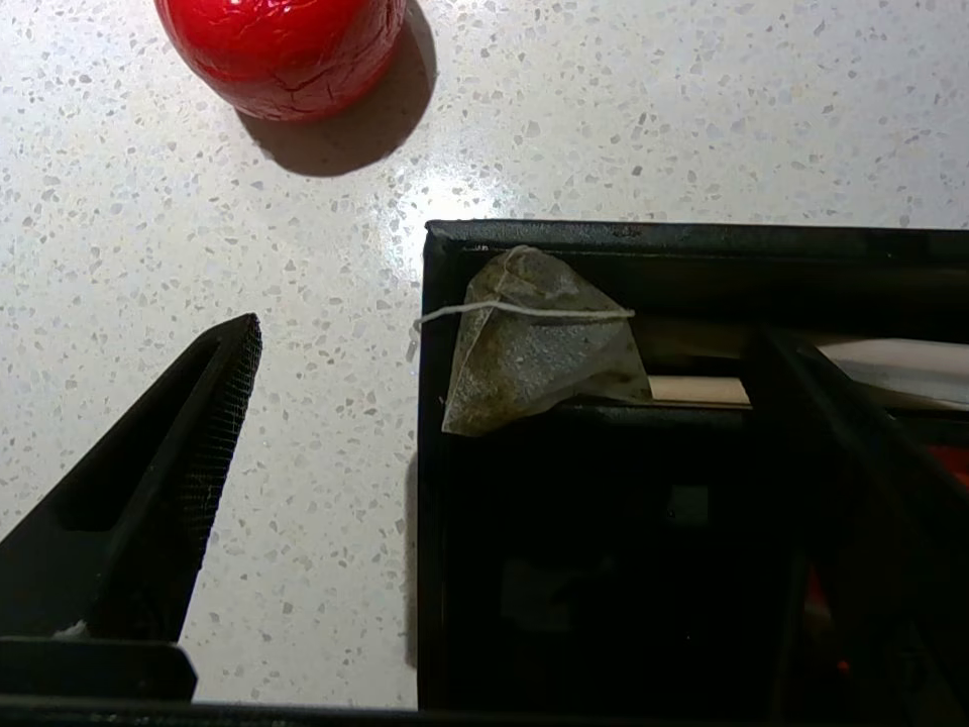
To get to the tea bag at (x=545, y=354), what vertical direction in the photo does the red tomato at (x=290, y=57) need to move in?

down

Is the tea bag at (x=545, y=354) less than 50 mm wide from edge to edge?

yes

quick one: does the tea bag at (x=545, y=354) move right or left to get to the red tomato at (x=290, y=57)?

left

